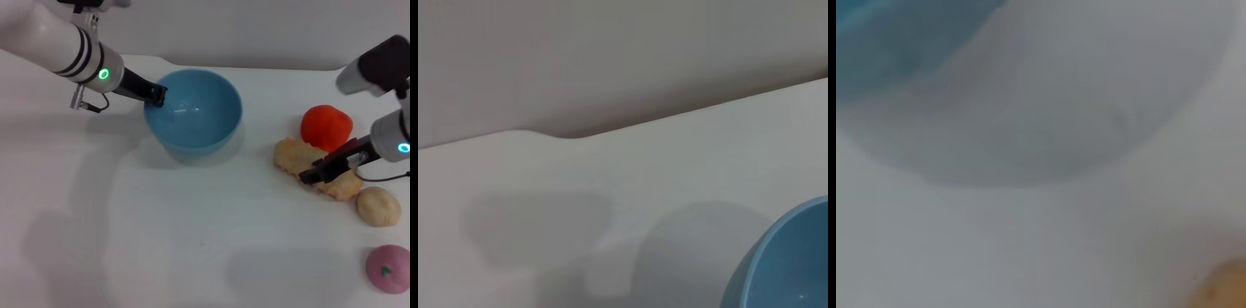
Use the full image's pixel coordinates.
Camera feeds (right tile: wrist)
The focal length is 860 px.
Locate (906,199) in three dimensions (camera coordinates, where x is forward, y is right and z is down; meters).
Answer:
(0.312, -0.049, 0.017)

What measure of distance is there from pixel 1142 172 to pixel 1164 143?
0.042ft

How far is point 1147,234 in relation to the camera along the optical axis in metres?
0.290

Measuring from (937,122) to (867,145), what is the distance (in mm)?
28

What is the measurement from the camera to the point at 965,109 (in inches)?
12.50

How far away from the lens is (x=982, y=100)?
1.042 feet

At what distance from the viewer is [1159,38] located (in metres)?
0.318

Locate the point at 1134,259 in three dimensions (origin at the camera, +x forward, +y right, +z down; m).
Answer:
(0.288, 0.031, 0.035)

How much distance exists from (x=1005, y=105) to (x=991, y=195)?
1.35 inches

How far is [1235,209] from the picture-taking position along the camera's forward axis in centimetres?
29.1

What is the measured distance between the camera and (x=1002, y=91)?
0.317 m

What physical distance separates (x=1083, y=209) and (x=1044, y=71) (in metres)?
0.056

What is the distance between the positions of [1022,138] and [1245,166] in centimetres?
7.8

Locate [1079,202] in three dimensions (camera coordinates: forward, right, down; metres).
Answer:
(0.298, 0.013, 0.017)

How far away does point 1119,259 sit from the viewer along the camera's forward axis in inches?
11.36

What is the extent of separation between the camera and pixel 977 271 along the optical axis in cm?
29.6

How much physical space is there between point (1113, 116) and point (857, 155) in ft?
0.315

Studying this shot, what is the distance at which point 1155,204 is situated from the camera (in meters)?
0.294
